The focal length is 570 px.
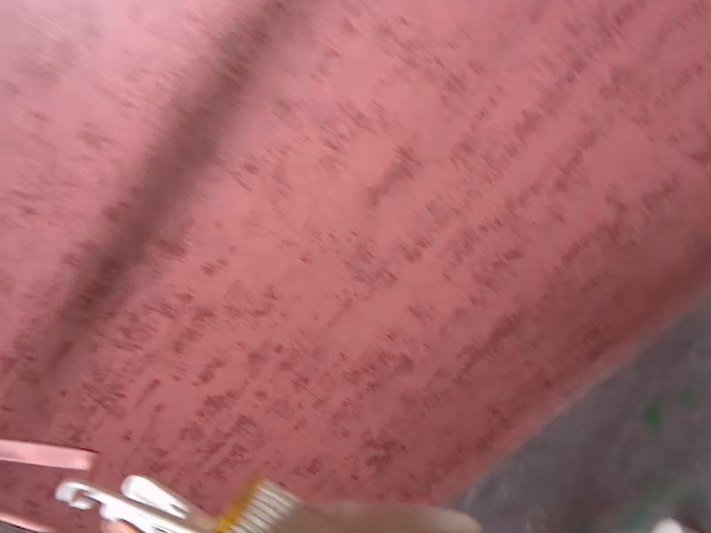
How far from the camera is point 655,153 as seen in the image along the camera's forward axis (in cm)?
49.1

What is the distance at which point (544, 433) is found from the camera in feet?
2.145

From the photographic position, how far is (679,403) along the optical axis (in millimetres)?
495

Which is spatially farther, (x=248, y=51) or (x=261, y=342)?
(x=261, y=342)

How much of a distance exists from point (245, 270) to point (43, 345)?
0.779 ft

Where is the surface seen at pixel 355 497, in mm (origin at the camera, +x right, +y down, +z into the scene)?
(1, 308, 817)

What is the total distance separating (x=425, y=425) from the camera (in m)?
0.718

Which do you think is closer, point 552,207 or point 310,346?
point 552,207

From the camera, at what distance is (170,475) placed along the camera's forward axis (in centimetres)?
81.3

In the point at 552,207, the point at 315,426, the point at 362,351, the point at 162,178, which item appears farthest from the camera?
the point at 315,426

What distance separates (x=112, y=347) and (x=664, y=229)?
23.17 inches

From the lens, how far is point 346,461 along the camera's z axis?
2.526ft

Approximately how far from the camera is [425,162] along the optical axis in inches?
20.76

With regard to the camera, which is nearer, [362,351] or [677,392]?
[677,392]

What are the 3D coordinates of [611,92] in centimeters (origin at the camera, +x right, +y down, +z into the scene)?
(21.8, -14.1, 47.1)

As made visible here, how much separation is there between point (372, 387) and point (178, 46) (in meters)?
0.368

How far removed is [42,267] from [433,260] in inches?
14.31

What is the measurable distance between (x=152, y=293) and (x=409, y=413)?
30.0 cm

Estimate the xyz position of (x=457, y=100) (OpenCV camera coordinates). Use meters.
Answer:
(0.089, -0.129, 0.495)

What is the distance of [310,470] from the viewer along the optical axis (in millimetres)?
788

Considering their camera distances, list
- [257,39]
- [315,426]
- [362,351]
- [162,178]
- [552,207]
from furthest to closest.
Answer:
1. [315,426]
2. [362,351]
3. [162,178]
4. [552,207]
5. [257,39]

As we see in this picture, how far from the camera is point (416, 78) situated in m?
0.492

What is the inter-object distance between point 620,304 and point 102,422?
61.6 centimetres
